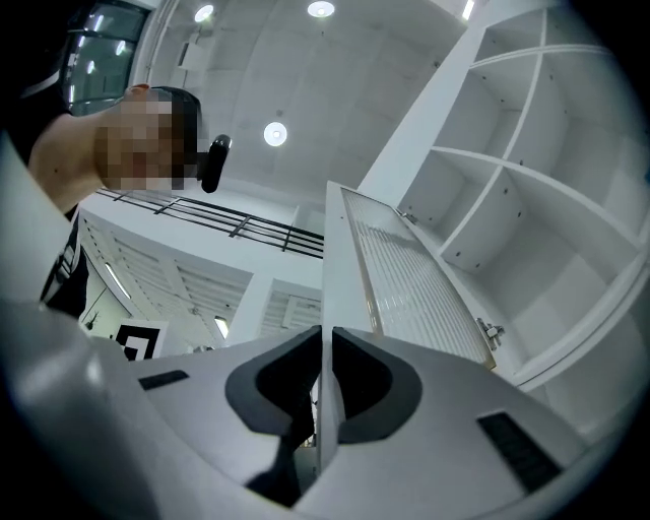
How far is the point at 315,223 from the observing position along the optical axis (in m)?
4.177

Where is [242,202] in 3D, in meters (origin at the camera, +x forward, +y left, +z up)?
(3.649, 2.220, 1.389)

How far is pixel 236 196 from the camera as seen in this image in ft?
12.390

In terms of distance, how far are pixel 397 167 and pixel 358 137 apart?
3495 millimetres

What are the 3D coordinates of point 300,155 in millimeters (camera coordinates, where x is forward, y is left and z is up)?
(3839, 732, 2784)

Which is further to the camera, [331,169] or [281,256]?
[331,169]

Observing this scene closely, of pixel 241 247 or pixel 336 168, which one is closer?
pixel 241 247

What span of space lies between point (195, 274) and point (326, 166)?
4148 mm

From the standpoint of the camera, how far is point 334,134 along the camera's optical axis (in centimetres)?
357.0

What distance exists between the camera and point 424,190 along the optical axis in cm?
52.8

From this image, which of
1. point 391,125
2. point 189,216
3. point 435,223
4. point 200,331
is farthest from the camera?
point 391,125

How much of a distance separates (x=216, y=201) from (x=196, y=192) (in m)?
0.860

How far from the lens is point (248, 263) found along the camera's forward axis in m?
1.595

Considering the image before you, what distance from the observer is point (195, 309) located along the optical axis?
98.80 inches

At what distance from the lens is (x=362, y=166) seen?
4.106m

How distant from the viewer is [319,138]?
3621 mm

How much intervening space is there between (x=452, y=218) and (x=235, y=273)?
1896 mm

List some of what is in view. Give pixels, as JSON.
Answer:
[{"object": "cabinet door", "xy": [401, 280]}]
